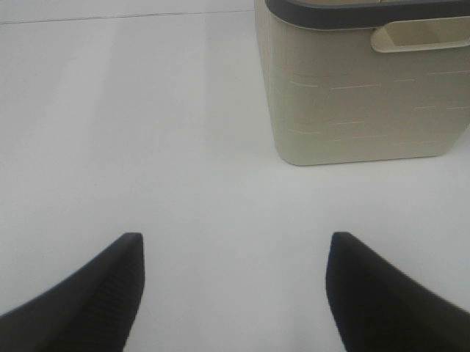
Sideways distance, fingertips to the beige bin at (352,103) in cm? Just the number. Positive means left. -> -12.2
At what distance from the camera does the beige bin at (352,103) appear in cm? Just the number. -> 36.6
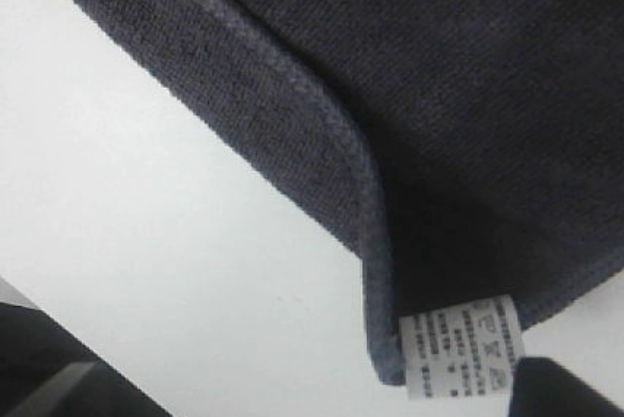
Sideways distance, fingertips to the towel hem at (287,106) in cm? Just the number. Use signs: + is left. -> 0.3
At what distance from the camera does the towel hem at (287,106) appear in cm? Just the number. -> 16.7
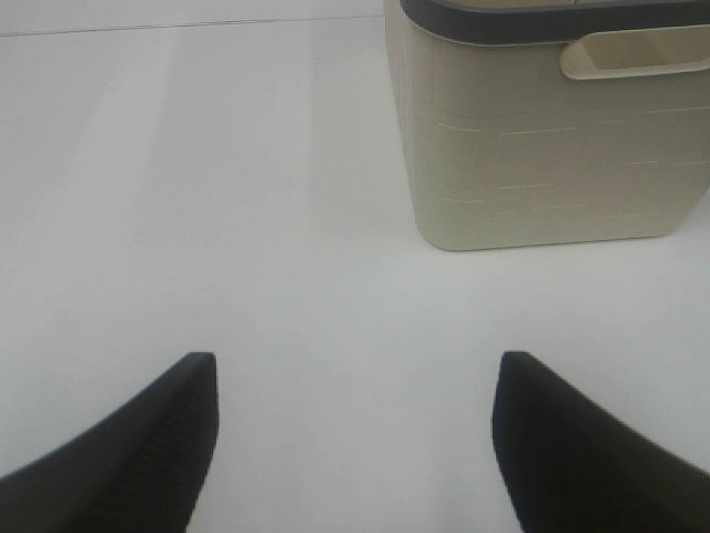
Sideways distance, fingertips to the beige bin at (555,134) in cm? Just the number. Positive means left. -> -13.0
At what distance from the camera does the beige bin at (555,134) appear in cm? Just the number. -> 35.0
